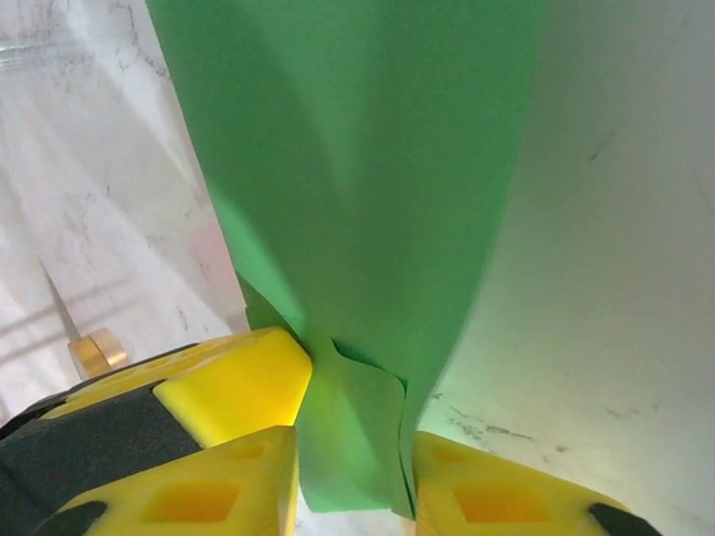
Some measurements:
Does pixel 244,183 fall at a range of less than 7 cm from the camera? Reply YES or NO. NO
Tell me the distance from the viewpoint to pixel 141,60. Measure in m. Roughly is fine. About 0.14 m.
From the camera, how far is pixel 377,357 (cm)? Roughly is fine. I'd say 11 cm.
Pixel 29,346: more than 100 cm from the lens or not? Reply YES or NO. NO
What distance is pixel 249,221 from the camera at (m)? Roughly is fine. Pixel 249,221 sits about 0.13 m away.
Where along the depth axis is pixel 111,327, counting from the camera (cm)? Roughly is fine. Looks like 39 cm.
